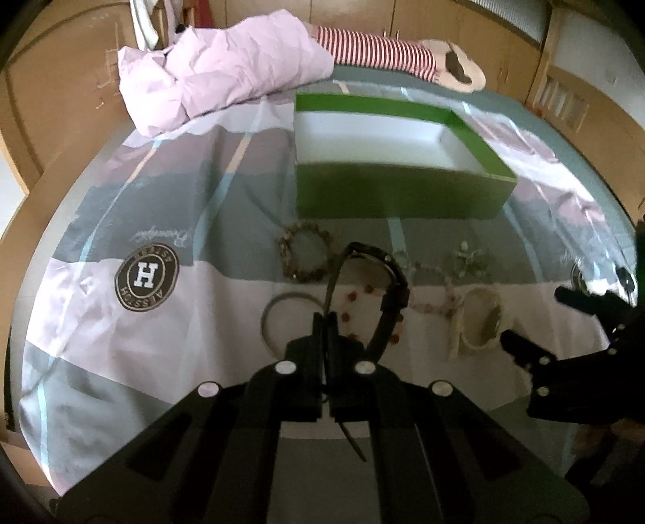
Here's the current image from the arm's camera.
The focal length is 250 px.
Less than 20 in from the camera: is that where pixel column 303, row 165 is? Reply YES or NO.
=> YES
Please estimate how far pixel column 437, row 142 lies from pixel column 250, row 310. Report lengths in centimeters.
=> 41.7 cm
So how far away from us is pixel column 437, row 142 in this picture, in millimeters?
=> 387 mm
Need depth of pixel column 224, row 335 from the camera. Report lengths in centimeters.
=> 18.1 cm
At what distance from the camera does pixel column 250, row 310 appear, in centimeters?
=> 20.0 cm
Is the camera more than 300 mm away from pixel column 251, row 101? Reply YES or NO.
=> YES
